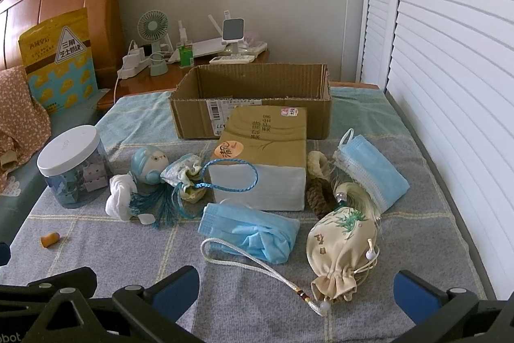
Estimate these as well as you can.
(1) Which way along the image's horizontal axis does the cream drawstring pouch at (341, 247) need to go to meet the paper-wrapped block at (263, 162)? Choose left or right.
a: left
b: right
Solution: a
(2) Getting the crumpled blue face mask at (251, 231) to the cream drawstring pouch at (341, 247) means moving it which way on screen, right or left?
a: right
b: left
Solution: a
(3) Relative to the photo, should the cream drawstring pouch at (341, 247) be pushed down or up so it arrives at the paper-wrapped block at (263, 162)?
a: up
b: down
Solution: a
(4) Is a gripper opening of 3.6 inches wide enough to fit around the crumpled blue face mask at (251, 231)?
a: No
b: Yes
Solution: b
(5) To get the paper-wrapped block at (263, 162) to the crumpled blue face mask at (251, 231), which way does it have to go in the frame: down or up?
a: down
b: up
Solution: a
